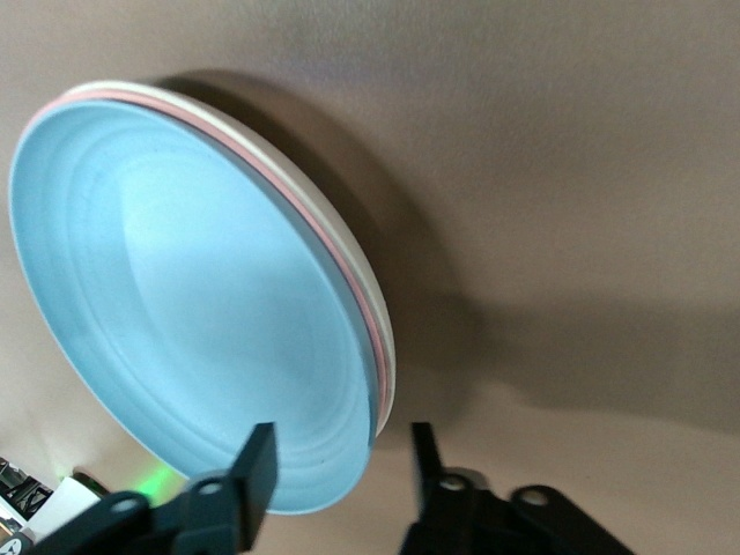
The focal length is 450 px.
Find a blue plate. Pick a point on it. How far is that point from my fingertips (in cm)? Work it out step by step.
Where the fingertips would meet: at (343, 442), depth ~ 16.4 cm
Blue plate: at (185, 289), depth ~ 22.3 cm
Forward = object depth - fingertip depth = 22.3 - 16.4 = 5.9 cm
Right of the fingertips ~ -8.3 cm
Down from the fingertips ~ -5.5 cm
Distance = sqrt(forward**2 + right**2 + down**2) = sqrt(5.9**2 + (-8.3)**2 + (-5.5)**2) = 11.6 cm
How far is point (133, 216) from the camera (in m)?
0.21
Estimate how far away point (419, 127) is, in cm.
14.3
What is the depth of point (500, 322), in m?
0.17
